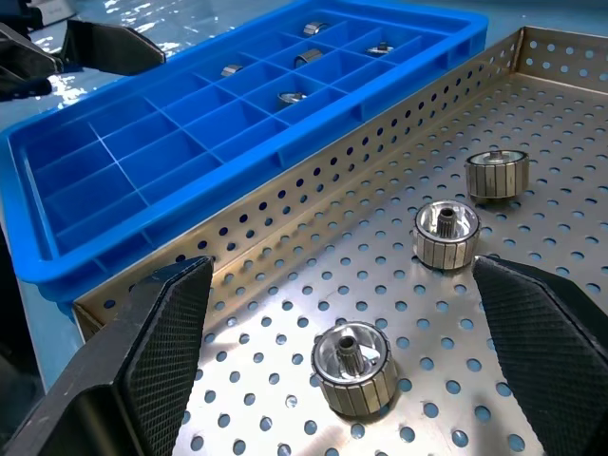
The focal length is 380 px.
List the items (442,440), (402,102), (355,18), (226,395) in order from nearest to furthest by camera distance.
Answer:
(442,440) → (226,395) → (402,102) → (355,18)

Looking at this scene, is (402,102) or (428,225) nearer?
(428,225)

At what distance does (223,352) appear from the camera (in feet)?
0.654

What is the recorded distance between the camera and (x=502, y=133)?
282 mm

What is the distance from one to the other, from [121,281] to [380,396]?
0.461 ft

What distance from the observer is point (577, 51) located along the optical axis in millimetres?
295

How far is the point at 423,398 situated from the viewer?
165 mm

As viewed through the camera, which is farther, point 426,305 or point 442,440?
point 426,305

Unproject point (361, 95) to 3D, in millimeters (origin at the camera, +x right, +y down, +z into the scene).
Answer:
(42, -88, 248)

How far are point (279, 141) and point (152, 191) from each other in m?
0.096

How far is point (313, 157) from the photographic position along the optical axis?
239mm

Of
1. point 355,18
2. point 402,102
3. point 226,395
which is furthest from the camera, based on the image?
point 355,18

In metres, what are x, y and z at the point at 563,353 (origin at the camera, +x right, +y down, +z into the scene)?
(0.048, 0.022, 0.067)

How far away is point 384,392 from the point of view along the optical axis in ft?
0.507

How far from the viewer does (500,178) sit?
8.45 inches

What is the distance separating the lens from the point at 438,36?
32.4 cm

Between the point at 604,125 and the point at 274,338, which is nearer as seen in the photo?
the point at 274,338

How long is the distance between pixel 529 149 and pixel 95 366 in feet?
0.967

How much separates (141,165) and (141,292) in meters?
0.240

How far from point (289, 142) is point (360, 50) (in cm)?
20.1

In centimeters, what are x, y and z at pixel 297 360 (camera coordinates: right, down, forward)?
(0.0, 6.6, 18.9)

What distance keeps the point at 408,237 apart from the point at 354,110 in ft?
0.297

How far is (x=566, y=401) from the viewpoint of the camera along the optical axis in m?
0.066
